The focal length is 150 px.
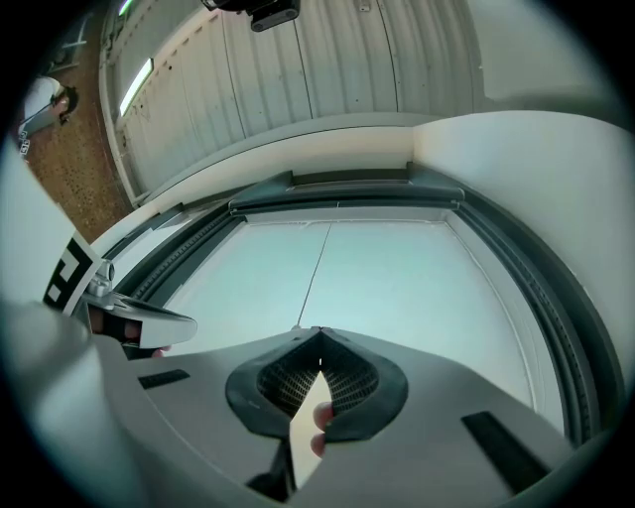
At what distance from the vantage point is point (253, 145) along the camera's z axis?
1.079m

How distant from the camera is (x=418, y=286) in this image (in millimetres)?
249

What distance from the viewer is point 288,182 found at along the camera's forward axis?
105.5 cm

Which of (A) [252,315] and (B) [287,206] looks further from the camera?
(B) [287,206]

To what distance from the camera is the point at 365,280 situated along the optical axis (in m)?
0.283

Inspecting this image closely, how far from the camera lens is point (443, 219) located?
0.400m

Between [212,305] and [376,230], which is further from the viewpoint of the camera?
[376,230]

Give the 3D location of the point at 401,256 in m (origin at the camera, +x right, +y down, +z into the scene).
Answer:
(0.187, 0.003, 0.320)

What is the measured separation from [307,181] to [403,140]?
0.755 meters

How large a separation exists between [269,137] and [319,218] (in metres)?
1.089

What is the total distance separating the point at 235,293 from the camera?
0.977ft

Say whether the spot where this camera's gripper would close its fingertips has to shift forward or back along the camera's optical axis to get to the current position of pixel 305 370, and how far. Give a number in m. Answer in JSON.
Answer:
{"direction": "back", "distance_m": 0.024}

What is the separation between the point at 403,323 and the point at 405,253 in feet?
0.595

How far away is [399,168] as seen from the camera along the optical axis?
0.903 metres

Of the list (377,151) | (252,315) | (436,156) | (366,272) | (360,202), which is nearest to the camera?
(252,315)

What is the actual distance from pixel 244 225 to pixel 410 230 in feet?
1.998

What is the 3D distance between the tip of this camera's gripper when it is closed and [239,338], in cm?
18.9

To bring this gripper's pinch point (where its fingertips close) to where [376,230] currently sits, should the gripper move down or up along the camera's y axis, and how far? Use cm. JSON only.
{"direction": "up", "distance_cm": 12.4}

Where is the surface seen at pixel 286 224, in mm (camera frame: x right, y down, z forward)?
(-123, -111, 531)

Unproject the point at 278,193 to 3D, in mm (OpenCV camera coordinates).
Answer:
(-146, -213, 490)

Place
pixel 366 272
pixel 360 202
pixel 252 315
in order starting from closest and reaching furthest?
pixel 252 315 < pixel 366 272 < pixel 360 202

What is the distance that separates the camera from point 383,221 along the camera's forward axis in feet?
1.493

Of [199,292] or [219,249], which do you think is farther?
[219,249]

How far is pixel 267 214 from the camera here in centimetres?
53.8

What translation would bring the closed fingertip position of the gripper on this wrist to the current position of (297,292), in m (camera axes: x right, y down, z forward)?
(-0.038, 0.019, 0.177)

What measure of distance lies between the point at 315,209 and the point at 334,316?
35.8 centimetres

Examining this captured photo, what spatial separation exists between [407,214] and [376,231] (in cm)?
12.7
